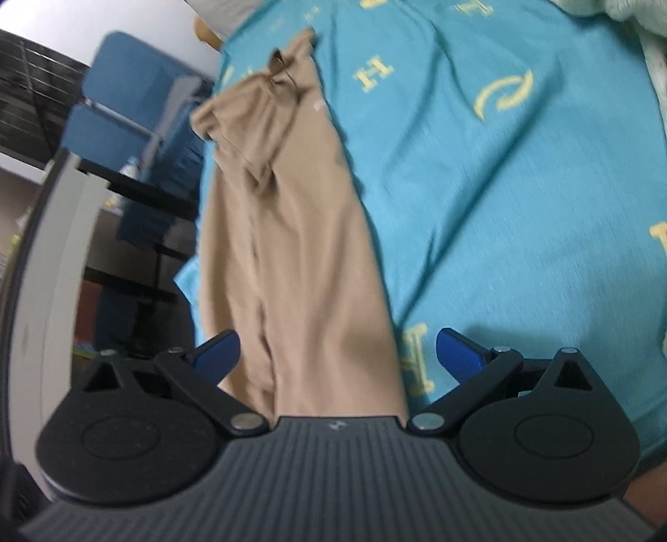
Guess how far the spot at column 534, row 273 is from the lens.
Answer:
~5.9 in.
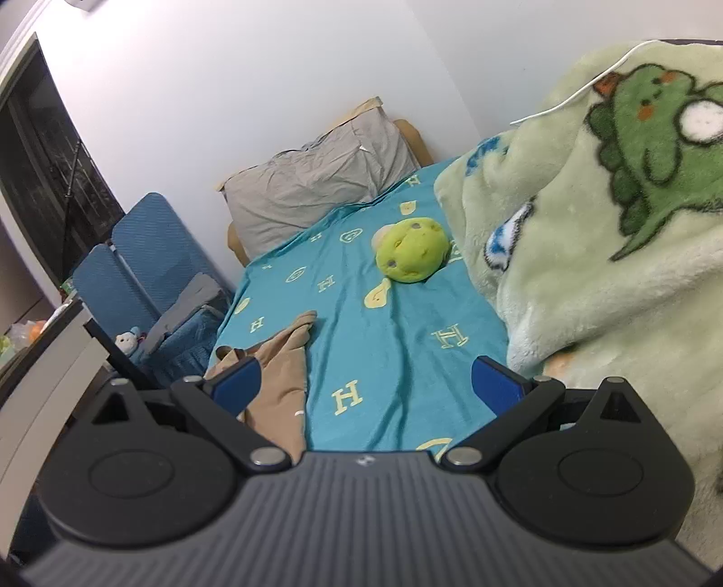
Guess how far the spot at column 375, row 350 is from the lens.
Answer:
~19.1 in.
